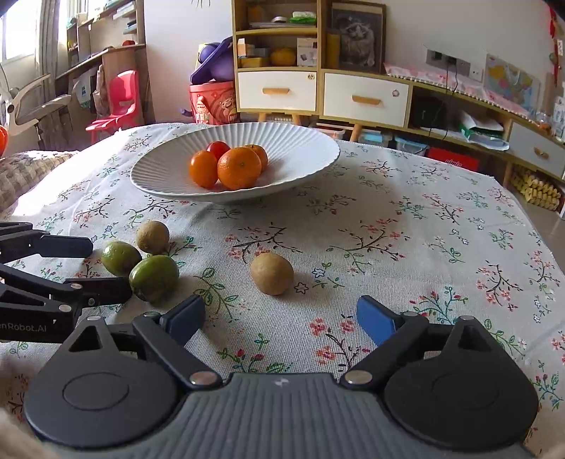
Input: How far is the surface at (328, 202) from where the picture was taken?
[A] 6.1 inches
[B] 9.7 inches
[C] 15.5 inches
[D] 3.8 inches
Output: [B]
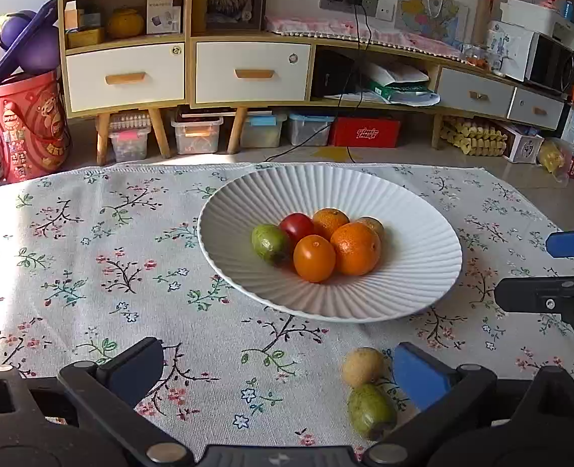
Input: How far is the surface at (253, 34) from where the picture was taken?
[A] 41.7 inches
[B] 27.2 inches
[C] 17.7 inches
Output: [A]
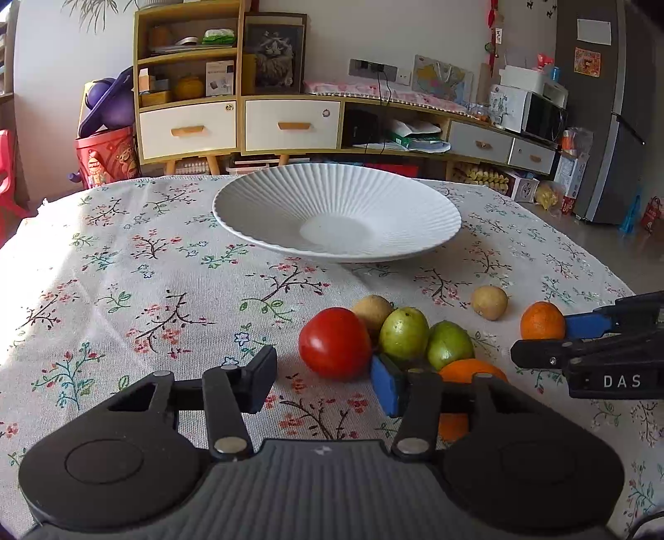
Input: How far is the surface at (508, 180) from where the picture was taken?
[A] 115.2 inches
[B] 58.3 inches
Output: [B]
